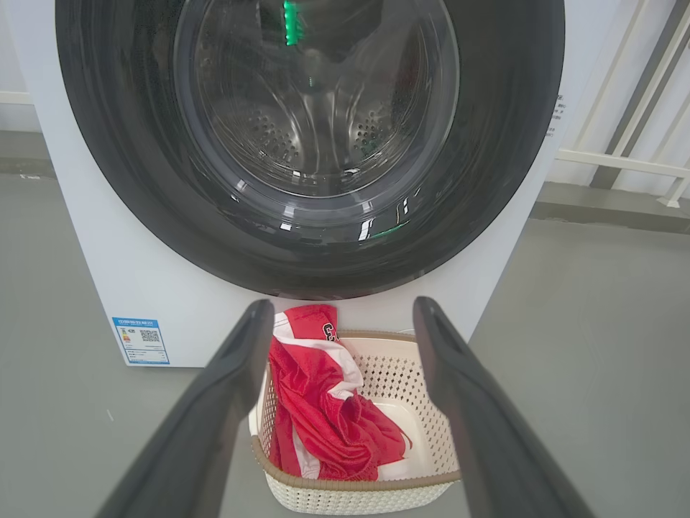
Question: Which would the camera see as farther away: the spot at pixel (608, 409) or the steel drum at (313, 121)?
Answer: That would be the spot at pixel (608, 409).

